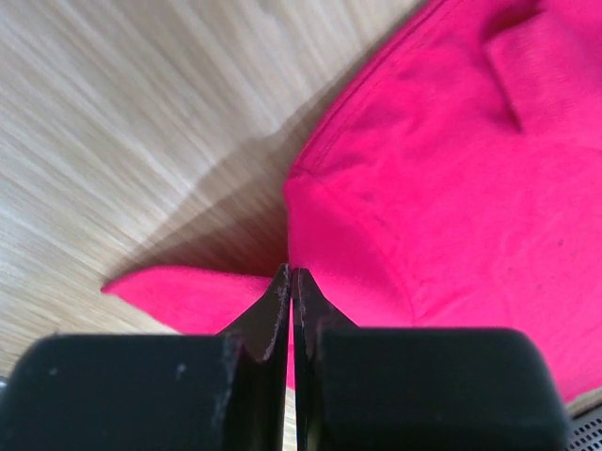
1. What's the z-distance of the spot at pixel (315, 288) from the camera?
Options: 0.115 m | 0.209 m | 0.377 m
0.115 m
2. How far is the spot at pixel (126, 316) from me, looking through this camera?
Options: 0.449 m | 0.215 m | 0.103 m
0.215 m
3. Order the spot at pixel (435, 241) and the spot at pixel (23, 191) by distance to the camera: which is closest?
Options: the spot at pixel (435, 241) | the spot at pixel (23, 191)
the spot at pixel (23, 191)
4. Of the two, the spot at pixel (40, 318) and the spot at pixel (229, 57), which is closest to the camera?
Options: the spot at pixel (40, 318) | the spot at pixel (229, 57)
the spot at pixel (229, 57)
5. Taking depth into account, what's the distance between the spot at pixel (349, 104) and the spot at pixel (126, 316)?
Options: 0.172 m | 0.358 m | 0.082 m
0.172 m
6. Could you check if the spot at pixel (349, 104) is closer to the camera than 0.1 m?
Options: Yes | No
No
